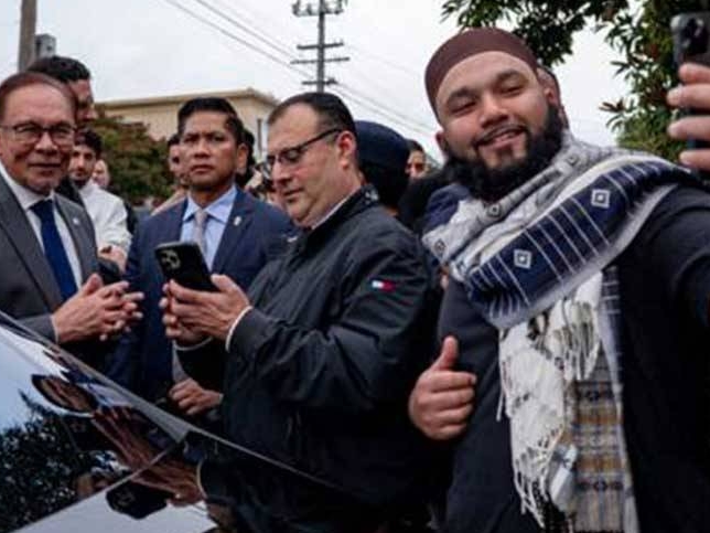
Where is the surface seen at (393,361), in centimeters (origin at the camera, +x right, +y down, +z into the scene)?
(8, 21, 246)

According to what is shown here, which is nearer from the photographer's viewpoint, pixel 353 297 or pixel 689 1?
pixel 353 297

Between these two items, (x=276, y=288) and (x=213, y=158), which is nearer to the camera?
(x=276, y=288)

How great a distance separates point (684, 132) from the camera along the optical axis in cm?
132

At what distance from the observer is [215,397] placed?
10.8 feet

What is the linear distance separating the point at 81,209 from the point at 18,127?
0.44 metres

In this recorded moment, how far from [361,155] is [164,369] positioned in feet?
3.33

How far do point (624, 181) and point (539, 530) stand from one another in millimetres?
610

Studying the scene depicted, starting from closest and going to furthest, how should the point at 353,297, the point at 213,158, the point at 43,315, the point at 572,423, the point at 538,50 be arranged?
the point at 572,423
the point at 353,297
the point at 43,315
the point at 213,158
the point at 538,50

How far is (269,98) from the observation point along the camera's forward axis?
5820 centimetres

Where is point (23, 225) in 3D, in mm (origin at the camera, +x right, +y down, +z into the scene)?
(-977, -121, 3208)

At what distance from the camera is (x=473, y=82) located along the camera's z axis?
215 cm

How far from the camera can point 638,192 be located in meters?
1.84

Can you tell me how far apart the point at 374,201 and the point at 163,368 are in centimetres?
130

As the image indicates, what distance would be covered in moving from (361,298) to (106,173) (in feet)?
16.4

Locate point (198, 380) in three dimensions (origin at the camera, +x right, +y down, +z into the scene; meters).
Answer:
(-0.43, 0.32, 3.03)

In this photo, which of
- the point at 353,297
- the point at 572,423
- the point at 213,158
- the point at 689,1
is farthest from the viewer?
the point at 689,1

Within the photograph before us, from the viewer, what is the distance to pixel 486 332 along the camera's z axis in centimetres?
205

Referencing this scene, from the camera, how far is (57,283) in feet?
10.7

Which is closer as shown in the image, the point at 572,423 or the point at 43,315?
the point at 572,423

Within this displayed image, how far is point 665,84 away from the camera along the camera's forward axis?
5.50m

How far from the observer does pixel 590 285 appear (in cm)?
181

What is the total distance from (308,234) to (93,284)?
64 cm
